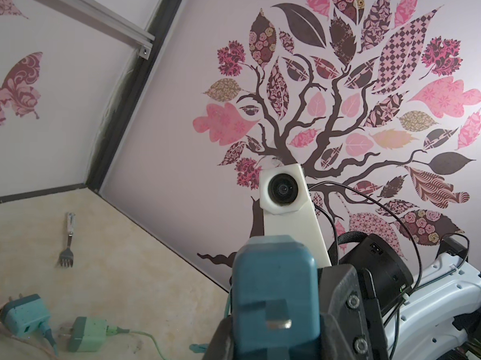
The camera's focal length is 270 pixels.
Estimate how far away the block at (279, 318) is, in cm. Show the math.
Real span ≈ 2.7 cm
Opposite edges: (232, 320), (319, 317)
Span in the image = √((319 - 232)² + (320 - 317)²) = 87 px
Distance = focal length · real span / span in the image = 270 · 2.7 / 87 = 8.4 cm
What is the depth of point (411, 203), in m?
0.67
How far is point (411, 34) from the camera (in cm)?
63.0
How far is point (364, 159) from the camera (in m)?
0.68
